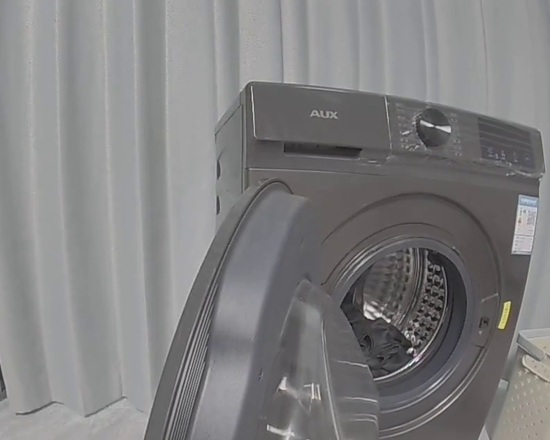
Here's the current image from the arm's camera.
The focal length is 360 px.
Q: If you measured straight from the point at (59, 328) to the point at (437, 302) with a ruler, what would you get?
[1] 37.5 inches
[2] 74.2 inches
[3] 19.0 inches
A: 1
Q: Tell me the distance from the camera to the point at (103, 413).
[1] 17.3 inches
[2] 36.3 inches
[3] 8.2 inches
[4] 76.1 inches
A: 2
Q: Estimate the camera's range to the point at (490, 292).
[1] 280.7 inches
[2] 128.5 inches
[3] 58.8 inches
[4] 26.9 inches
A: 4
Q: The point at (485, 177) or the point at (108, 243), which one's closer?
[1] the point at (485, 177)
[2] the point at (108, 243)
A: 1
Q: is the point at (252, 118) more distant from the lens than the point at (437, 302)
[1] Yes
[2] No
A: 2
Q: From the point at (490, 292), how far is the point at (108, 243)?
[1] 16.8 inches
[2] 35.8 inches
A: 2
